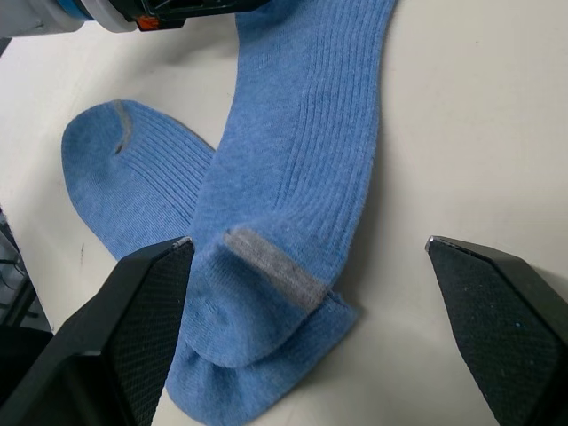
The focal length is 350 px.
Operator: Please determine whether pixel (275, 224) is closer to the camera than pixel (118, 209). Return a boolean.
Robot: true
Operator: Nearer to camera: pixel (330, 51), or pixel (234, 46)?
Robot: pixel (330, 51)
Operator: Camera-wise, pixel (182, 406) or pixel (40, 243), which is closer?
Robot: pixel (182, 406)
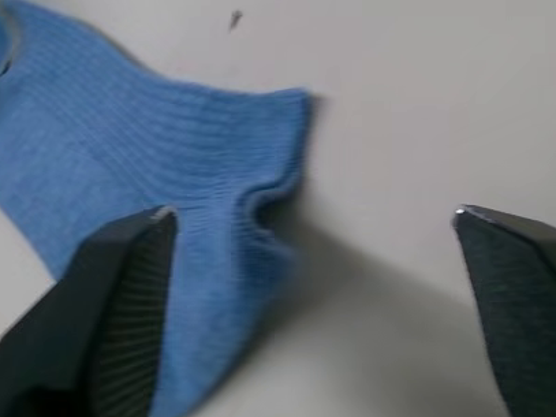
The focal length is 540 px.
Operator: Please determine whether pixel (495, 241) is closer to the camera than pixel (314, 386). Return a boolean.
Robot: true
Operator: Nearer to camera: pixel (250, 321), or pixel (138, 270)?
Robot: pixel (138, 270)
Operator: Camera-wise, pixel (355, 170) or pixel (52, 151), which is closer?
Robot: pixel (355, 170)
